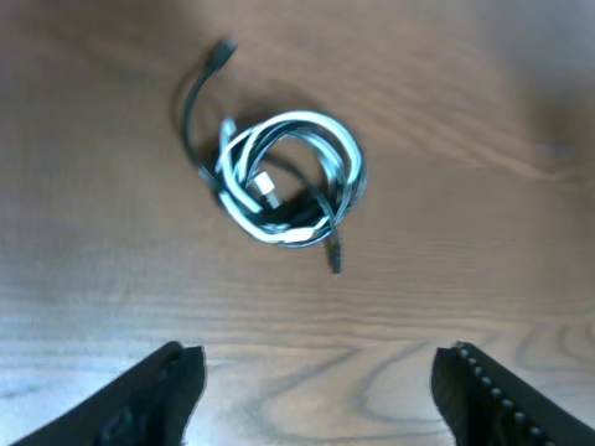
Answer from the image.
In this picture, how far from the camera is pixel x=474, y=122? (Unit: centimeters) Approximately 42.0 cm.
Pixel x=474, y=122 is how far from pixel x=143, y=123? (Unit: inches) Looks like 13.1 in.
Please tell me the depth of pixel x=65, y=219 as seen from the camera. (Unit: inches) I'd say 9.2 in.
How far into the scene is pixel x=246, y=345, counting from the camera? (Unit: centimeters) 28.7 cm, roughly.
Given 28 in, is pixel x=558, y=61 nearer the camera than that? Yes
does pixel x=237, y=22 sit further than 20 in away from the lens No
